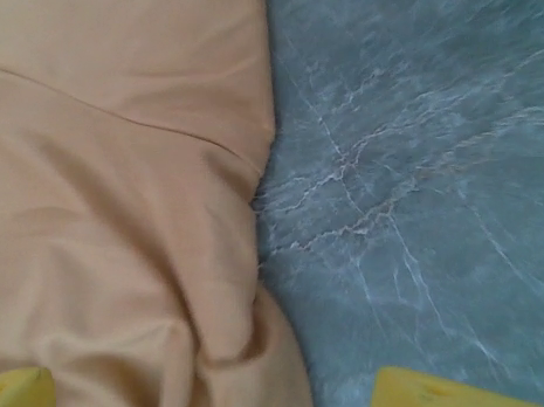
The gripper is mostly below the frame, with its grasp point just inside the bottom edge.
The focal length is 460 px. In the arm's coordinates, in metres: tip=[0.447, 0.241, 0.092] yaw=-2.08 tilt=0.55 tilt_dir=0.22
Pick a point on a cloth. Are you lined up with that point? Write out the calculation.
Cloth: pixel (40, 202)
Where the gripper would land: (284, 311)
Offset right in the image ≈ -0.103 m
Offset up in the image ≈ 0.035 m
Image right, in the arm's axes = (cos(yaw), sin(yaw)) = (cos(-2.08), sin(-2.08)) = (-0.487, -0.873)
Image up, in the arm's axes = (-sin(yaw), cos(yaw)) = (0.873, -0.487)
Move = offset right · image right + offset up · image up = -0.103 · (-0.487, -0.873) + 0.035 · (0.873, -0.487) = (0.081, 0.073) m
New position = tip + move = (0.447, 0.241) + (0.081, 0.073) = (0.528, 0.314) m
Distance to move = √(0.081² + 0.073²) = 0.109 m
Lined up (within 0.02 m)? 0.109 ≥ 0.02, so no
